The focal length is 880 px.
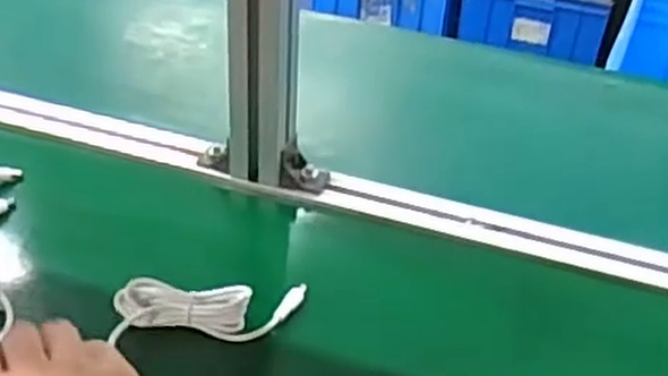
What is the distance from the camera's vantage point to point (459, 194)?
85.3 centimetres

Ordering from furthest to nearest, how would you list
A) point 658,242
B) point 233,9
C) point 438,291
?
1. point 658,242
2. point 438,291
3. point 233,9

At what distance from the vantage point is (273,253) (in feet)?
2.320

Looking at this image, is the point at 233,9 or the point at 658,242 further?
the point at 658,242

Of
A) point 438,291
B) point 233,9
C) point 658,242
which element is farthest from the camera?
point 658,242

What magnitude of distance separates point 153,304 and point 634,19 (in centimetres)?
109.1

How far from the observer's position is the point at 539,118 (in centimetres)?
87.6

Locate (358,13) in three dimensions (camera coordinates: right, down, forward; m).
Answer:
(0.076, -0.542, 2.771)

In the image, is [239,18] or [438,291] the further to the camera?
[438,291]

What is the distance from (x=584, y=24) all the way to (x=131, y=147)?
2.109 metres

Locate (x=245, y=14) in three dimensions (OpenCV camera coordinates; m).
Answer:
(-0.062, -0.120, 0.619)

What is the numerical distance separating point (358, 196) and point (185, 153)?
0.477 feet

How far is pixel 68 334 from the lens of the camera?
0.430m

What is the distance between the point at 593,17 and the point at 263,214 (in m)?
2.090

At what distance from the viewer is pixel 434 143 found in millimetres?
866

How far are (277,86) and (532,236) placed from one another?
8.74 inches

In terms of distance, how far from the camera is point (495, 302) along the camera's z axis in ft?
2.225

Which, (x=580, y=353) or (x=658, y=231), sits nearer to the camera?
(x=580, y=353)

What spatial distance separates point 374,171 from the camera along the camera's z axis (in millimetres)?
852

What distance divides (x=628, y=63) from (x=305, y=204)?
0.963 m

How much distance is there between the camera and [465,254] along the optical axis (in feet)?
2.226

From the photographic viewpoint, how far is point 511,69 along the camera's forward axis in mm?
910

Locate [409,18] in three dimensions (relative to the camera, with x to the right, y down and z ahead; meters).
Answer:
(0.231, -0.518, 2.734)
